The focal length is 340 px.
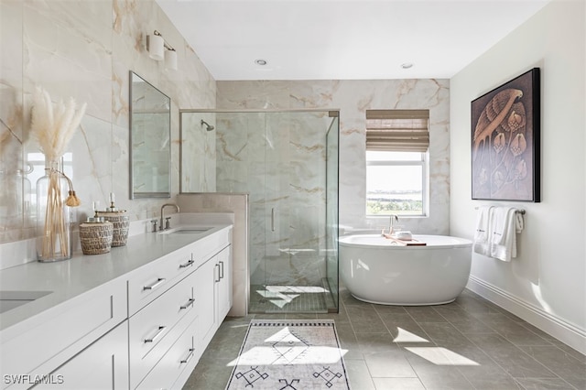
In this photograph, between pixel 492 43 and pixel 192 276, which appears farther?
pixel 492 43

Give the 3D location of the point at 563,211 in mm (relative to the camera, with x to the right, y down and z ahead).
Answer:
(2036, 127, 2574)

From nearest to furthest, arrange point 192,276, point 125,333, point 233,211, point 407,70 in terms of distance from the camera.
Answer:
point 125,333 < point 192,276 < point 233,211 < point 407,70

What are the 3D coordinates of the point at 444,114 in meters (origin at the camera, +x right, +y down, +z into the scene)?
(1.99, -1.05, 4.49)

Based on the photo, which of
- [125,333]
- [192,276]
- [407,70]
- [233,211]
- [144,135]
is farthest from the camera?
[407,70]

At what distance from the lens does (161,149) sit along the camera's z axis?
2787 millimetres

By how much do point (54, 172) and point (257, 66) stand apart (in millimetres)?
2968

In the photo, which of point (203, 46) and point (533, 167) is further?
point (203, 46)

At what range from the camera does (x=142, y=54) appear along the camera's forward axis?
245cm

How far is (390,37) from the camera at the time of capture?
129 inches

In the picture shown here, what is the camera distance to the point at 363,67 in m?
4.04

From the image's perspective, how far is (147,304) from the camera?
135cm

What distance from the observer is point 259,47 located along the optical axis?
11.5 feet

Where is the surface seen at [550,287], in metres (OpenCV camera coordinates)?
(2.03, 0.73, 2.70)

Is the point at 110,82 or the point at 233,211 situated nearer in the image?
the point at 110,82

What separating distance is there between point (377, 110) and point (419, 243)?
6.27 feet

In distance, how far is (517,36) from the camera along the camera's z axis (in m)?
3.10

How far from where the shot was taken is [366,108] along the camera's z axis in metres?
4.48

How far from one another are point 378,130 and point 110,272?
3.92 m

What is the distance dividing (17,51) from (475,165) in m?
3.95

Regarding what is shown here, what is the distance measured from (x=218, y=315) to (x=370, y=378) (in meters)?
1.14

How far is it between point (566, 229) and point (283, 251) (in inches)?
91.6

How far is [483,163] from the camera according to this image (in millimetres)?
3594
